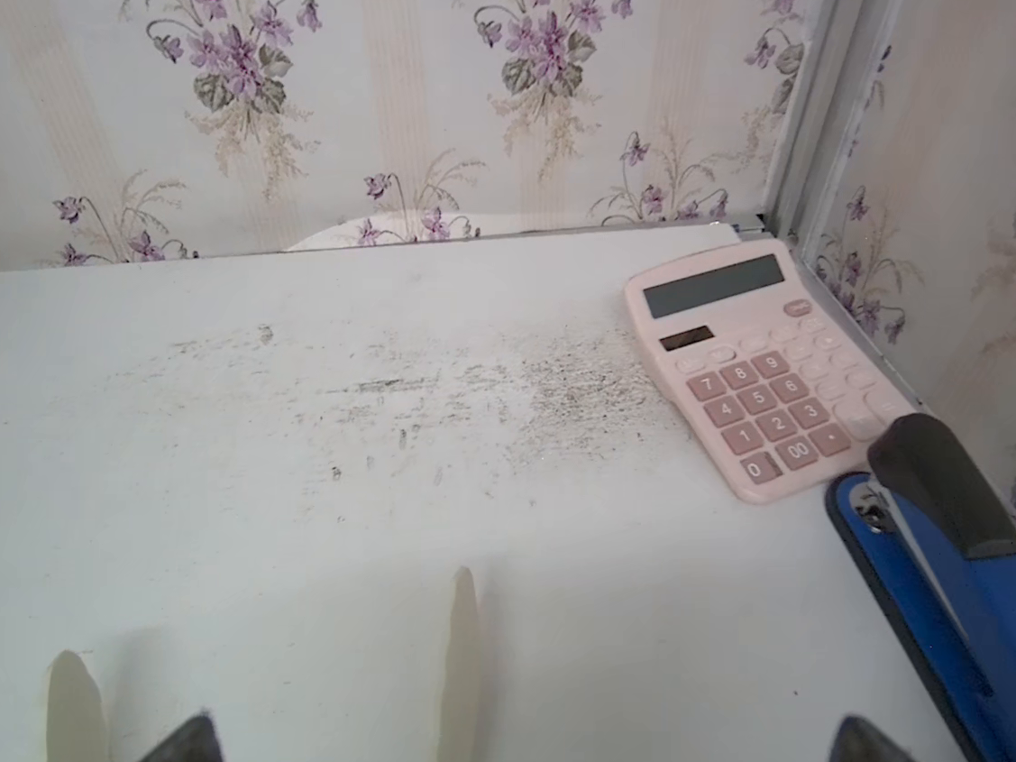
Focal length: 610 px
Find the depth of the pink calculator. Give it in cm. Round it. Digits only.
34

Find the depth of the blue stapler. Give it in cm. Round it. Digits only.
25

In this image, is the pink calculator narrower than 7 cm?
nope

